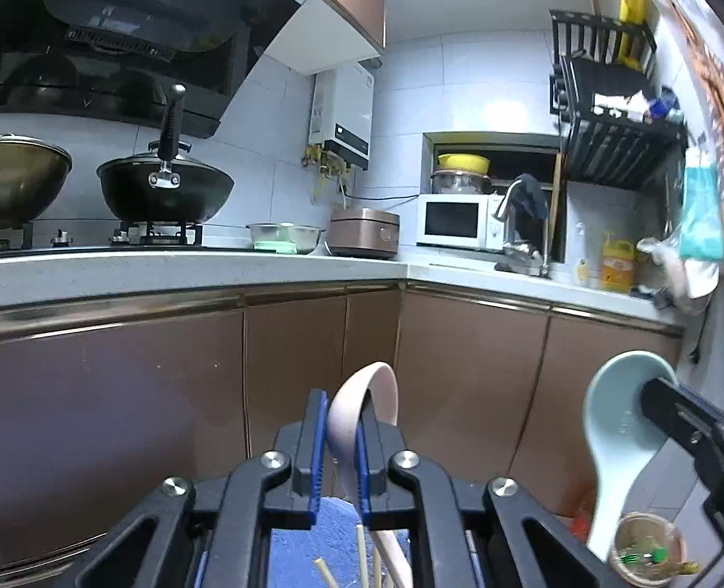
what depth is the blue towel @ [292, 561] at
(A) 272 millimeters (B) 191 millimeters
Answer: A
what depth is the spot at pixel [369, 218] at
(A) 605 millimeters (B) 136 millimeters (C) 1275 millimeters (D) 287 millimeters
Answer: C
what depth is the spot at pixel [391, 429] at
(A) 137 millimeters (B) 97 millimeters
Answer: B
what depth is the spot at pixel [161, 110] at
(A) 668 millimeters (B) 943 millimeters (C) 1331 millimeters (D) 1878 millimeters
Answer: A
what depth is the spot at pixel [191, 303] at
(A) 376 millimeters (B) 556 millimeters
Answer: A
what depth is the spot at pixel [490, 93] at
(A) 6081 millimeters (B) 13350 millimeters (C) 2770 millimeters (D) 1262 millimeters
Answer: D
